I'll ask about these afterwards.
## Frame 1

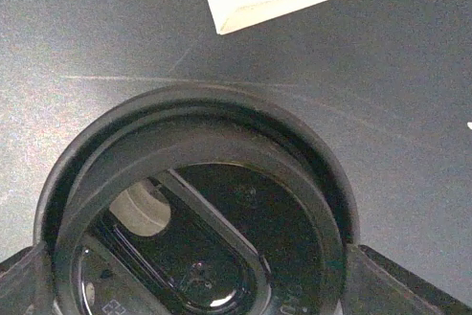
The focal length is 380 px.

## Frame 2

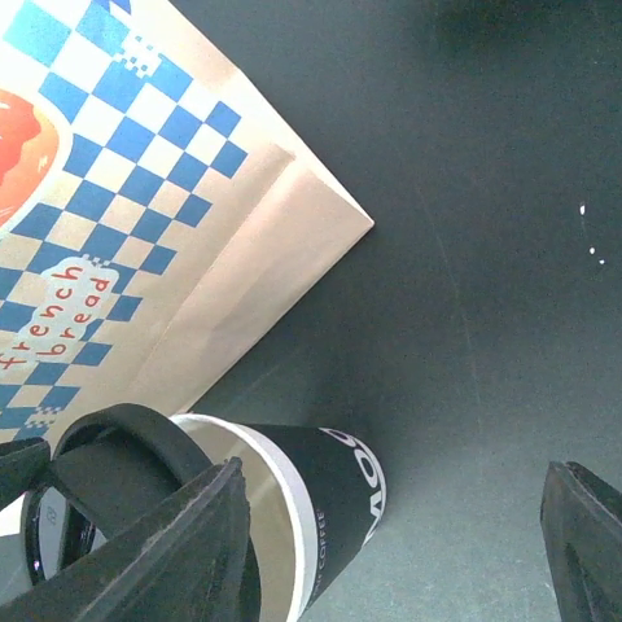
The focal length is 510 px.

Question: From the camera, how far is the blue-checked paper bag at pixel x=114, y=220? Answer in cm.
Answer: About 16.9 cm.

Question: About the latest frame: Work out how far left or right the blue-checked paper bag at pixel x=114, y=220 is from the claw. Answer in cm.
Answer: Left 9.4 cm.

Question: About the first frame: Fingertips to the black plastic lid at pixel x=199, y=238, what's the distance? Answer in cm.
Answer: About 0.7 cm.

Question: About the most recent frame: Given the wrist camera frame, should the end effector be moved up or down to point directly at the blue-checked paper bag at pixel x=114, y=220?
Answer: Up.

